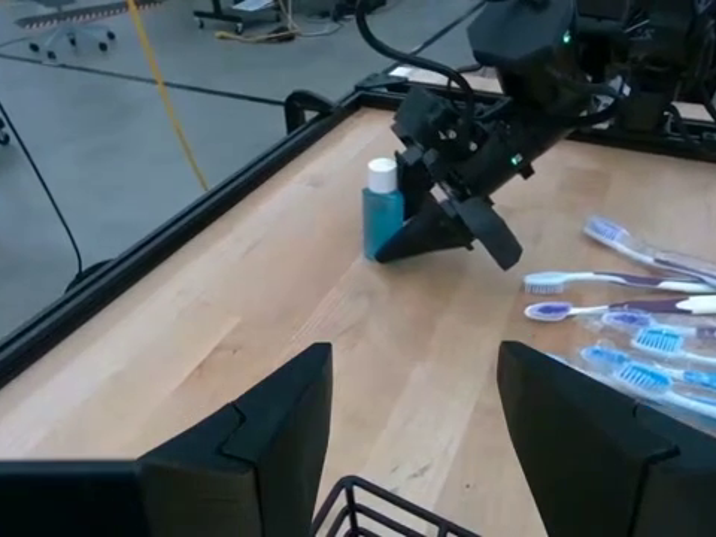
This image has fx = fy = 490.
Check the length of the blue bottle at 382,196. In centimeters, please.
7.1 centimeters
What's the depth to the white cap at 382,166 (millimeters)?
372 millimeters
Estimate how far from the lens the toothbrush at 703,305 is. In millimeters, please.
358 millimeters
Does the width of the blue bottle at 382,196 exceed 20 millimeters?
yes
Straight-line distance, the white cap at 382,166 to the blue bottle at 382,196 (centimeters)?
2.3 centimeters
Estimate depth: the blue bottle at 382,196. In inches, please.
14.7 inches
